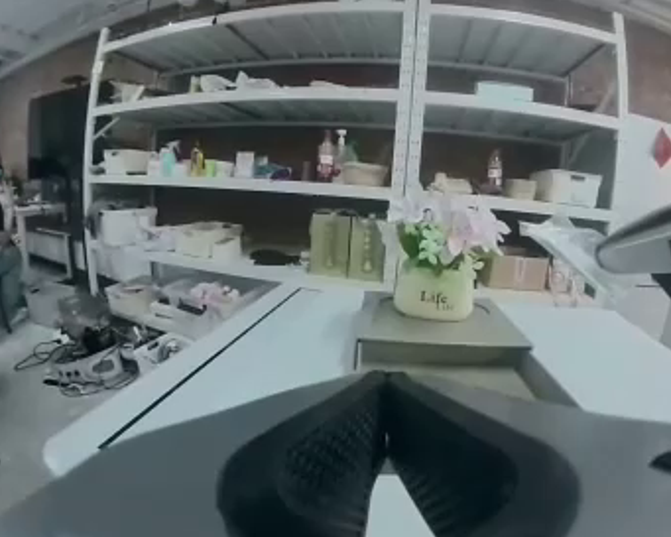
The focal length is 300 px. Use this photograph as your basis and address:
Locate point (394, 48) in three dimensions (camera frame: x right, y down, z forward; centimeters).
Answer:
(31.1, -126.5, 140.6)

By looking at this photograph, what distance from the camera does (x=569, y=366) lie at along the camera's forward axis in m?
0.368

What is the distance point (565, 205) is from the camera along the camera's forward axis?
1023 millimetres

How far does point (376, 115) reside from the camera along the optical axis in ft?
4.719

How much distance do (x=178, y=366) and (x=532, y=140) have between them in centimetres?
201.4

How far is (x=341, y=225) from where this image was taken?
130.1cm

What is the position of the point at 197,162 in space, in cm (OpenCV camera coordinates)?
(-72.5, -53.2, 143.3)

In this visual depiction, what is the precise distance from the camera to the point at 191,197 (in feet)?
7.079

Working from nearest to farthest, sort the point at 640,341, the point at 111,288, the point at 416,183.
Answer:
the point at 640,341
the point at 416,183
the point at 111,288

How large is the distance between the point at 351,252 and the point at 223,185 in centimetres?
69.8

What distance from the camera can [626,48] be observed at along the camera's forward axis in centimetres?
110.8

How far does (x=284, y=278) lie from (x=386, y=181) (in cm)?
66.4

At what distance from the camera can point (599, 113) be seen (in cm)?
100.6

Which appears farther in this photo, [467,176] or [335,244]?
[467,176]

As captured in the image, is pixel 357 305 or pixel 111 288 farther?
pixel 111 288

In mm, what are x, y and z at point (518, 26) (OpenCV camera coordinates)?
(799, -1082, 915)

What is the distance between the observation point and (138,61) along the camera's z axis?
5.447 ft

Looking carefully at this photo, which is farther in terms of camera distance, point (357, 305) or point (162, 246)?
point (162, 246)

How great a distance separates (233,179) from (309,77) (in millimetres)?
963

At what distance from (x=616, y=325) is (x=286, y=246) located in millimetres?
1814

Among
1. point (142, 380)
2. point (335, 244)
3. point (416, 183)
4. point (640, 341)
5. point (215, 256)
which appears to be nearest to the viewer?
point (142, 380)

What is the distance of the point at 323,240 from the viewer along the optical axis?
1.331 m

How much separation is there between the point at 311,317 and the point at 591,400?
1.479 ft
